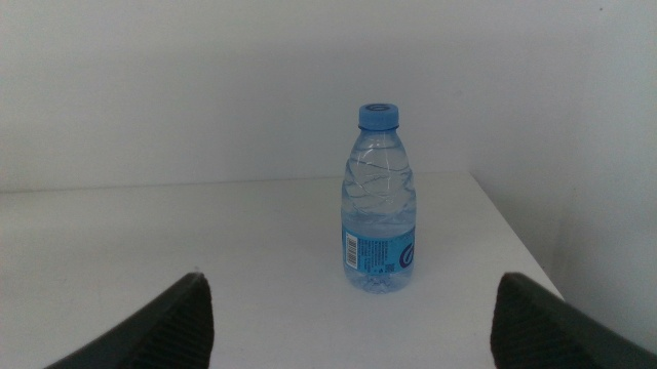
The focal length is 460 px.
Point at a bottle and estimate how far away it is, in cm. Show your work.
Position in the image: (377, 213)
Endpoints: (342, 198), (415, 198)
Size in pixels = 415 - 342 = 73 px
Physical size ≈ 6.3 cm
Distance = focal length · physical size / size in pixels = 460 · 6.3 / 73 = 39.7 cm
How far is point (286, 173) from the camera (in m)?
0.655
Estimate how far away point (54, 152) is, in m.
0.628
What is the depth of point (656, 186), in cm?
46.9
